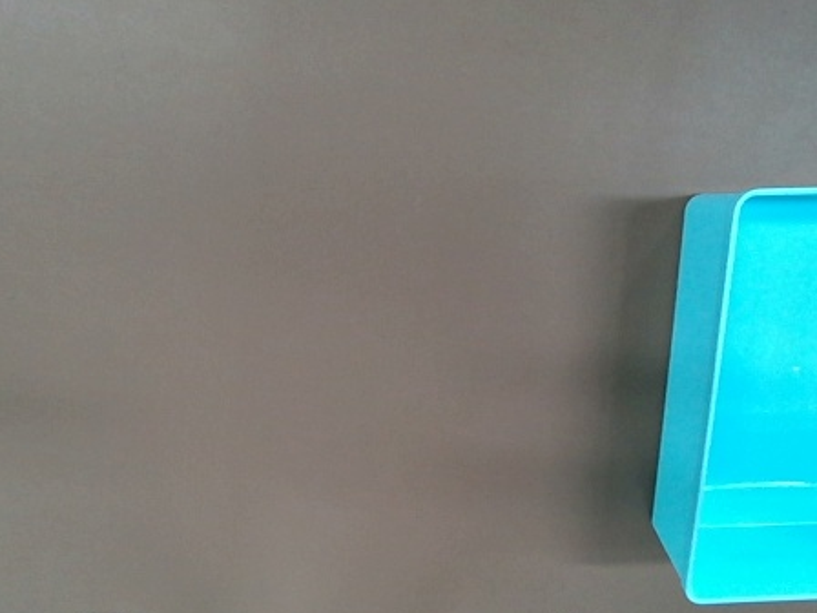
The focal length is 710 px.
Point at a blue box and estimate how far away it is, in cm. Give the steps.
Position in the image: (688, 415)
Endpoints: (806, 188), (806, 599)
Size in the image = 599 - 188 = 411 px
True size ≈ 32.8 cm
Distance = focal length × true size / size in the image = 710 × 32.8 / 411 = 56.7 cm
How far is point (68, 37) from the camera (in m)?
0.520
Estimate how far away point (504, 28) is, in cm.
52.2
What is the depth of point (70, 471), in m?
0.630
